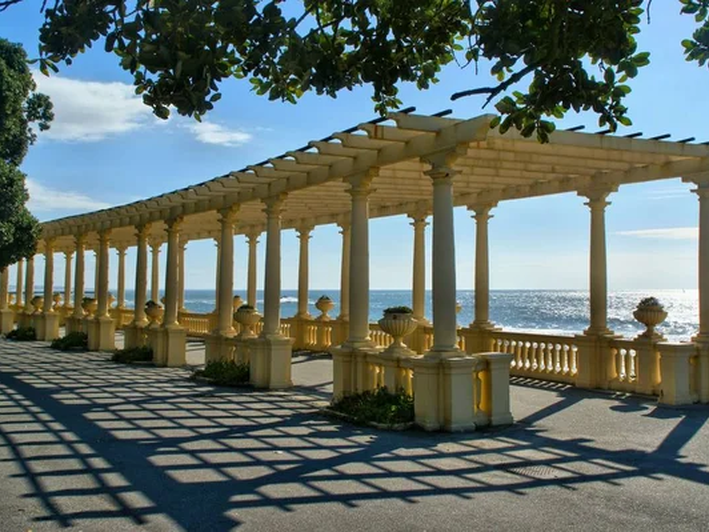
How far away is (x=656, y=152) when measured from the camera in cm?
1312

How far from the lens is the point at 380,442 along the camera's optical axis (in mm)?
10504

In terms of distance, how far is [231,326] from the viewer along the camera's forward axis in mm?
19751

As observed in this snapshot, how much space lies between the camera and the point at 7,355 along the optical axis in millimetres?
24678

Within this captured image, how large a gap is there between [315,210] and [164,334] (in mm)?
5759

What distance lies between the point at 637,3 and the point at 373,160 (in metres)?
8.16

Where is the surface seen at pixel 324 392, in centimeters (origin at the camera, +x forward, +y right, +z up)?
(1585, -63, -266)

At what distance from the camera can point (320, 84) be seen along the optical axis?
19.5 feet

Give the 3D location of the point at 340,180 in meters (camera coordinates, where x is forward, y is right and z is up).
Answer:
(15.93, -0.29, 1.80)

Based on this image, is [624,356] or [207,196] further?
[207,196]

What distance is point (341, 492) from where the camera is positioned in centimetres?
776

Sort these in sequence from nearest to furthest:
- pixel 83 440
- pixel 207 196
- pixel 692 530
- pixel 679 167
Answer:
pixel 692 530 → pixel 83 440 → pixel 679 167 → pixel 207 196

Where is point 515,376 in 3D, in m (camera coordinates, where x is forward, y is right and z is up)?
(17.57, 3.75, -2.58)

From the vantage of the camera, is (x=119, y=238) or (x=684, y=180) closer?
(x=684, y=180)

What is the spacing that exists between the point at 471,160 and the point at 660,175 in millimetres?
4043

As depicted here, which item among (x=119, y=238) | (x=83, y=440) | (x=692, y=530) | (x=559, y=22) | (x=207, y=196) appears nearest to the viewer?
(x=559, y=22)

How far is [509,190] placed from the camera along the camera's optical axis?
17.9 m

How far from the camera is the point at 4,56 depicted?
17334 millimetres

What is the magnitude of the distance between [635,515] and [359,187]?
8390 millimetres

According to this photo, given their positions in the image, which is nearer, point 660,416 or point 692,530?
point 692,530

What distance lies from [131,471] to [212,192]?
34.4 ft

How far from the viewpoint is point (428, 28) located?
22.6 ft

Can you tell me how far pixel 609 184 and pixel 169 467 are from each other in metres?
10.8
